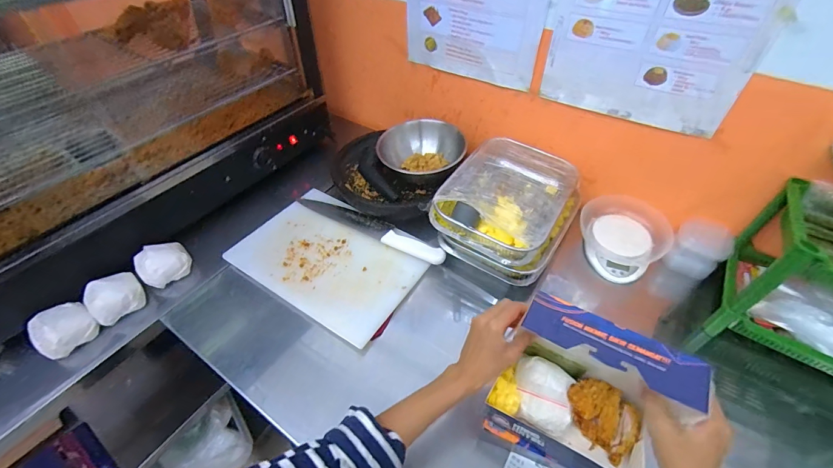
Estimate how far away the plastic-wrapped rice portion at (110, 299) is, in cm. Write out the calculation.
Edges: (88, 311), (139, 281)
Actual size ≈ 10.4 cm
Size in pixels = sqrt((139 - 88)^2 + (311 - 281)^2) = 59 px
Focal length ≈ 360 px
Depth = focal length * actual size / size in pixels = 360 * 10.4 / 59 = 63.5 cm
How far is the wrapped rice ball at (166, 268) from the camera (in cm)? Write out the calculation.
Edges: (133, 264), (192, 264)
Actual size ≈ 11.1 cm
Size in pixels = 192 - 133 = 59 px
Depth = focal length * actual size / size in pixels = 360 * 11.1 / 59 = 67.7 cm
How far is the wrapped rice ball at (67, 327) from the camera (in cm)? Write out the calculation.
Edges: (34, 348), (89, 312)
Actual size ≈ 10.7 cm
Size in pixels = sqrt((89 - 34)^2 + (348 - 312)^2) = 66 px
Depth = focal length * actual size / size in pixels = 360 * 10.7 / 66 = 58.4 cm
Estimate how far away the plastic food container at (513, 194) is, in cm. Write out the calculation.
Edges: (448, 177), (558, 233)
Actual size ≈ 24.0 cm
Size in pixels = sqrt((558 - 448)^2 + (233 - 177)^2) = 123 px
Depth = focal length * actual size / size in pixels = 360 * 24.0 / 123 = 70.2 cm
